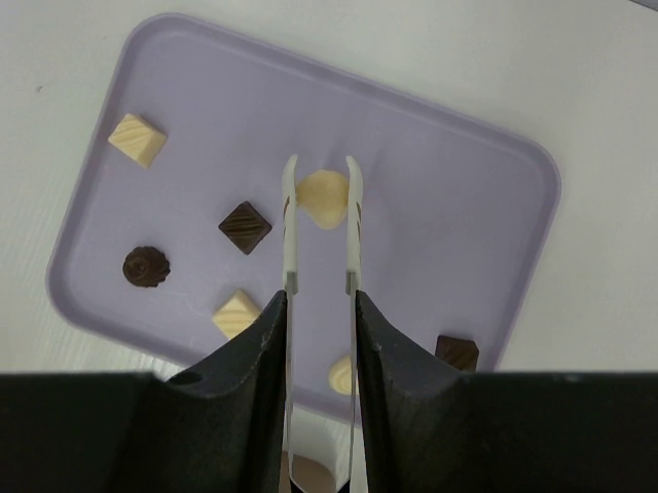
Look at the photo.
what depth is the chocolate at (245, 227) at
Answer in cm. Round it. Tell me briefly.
26 cm, roughly.

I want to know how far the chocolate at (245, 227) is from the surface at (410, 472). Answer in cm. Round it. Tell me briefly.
approx 22 cm

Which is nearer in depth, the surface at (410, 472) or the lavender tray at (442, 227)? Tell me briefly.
The surface at (410, 472) is nearer the lens.

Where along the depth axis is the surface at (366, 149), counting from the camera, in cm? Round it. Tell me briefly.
It's roughly 28 cm from the lens.

